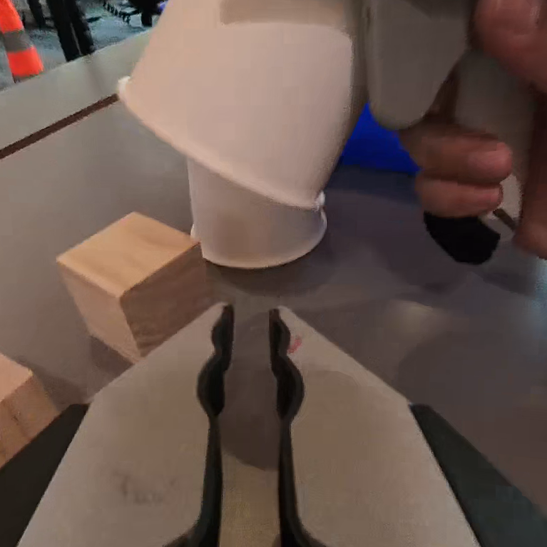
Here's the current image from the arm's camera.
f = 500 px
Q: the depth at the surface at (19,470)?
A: I'd estimate 75 millimetres.
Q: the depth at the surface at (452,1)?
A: I'd estimate 161 millimetres.
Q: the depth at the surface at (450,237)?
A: I'd estimate 228 millimetres.
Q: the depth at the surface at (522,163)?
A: I'd estimate 214 millimetres.
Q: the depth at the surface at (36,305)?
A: I'd estimate 296 millimetres.
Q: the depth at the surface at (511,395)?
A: I'd estimate 217 millimetres.
